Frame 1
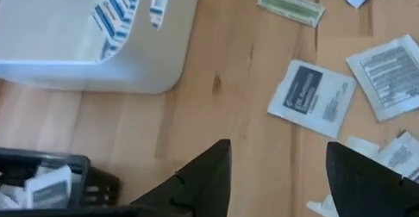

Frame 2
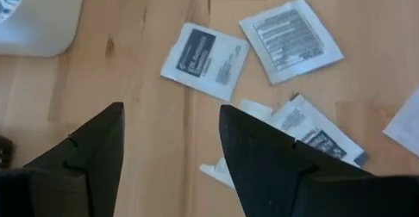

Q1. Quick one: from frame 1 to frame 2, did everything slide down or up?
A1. up

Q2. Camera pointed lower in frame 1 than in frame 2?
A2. no

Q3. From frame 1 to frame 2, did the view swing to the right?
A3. yes

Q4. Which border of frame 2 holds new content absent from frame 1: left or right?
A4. right

